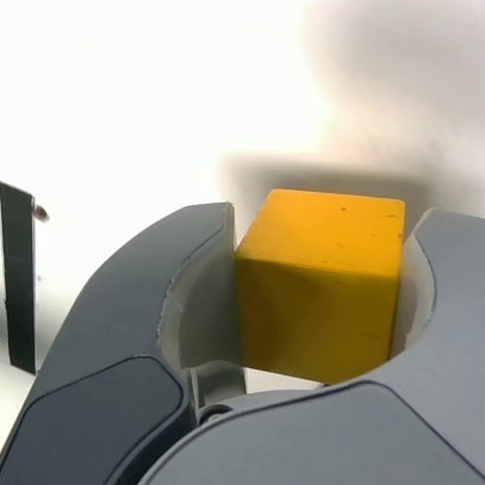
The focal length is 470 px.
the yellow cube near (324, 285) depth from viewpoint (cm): 10.6
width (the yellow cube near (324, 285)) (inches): 1.5
